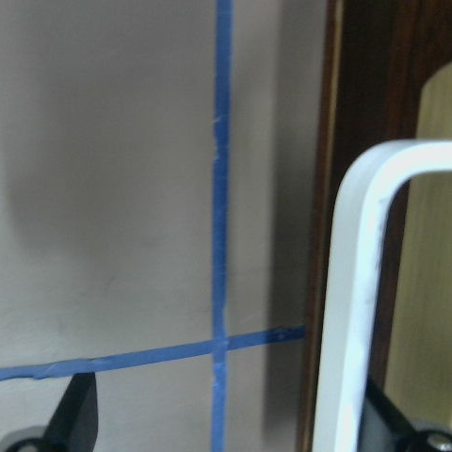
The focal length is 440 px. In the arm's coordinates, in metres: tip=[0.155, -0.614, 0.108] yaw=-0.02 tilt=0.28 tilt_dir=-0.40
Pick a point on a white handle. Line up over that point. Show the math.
White handle: at (376, 176)
Going straight down, the gripper lands at: (153, 283)
Offset right in the picture ≈ 0.048 m
Offset up in the picture ≈ 0.075 m
Picture right, in the arm's axes = (cos(yaw), sin(yaw)) = (cos(-0.02), sin(-0.02)) = (1.000, -0.020)
Picture up, in the arm's axes = (-sin(yaw), cos(yaw)) = (0.020, 1.000)
Move = offset right × picture right + offset up × picture up = 0.048 × (1.000, -0.020) + 0.075 × (0.020, 1.000) = (0.050, 0.074) m
New position = tip + move = (0.155, -0.614) + (0.050, 0.074) = (0.205, -0.540) m
Length of the move = √(0.050² + 0.074²) = 0.089 m
Lined up before moving (within 0.02 m)? 0.089 ≥ 0.02, so no
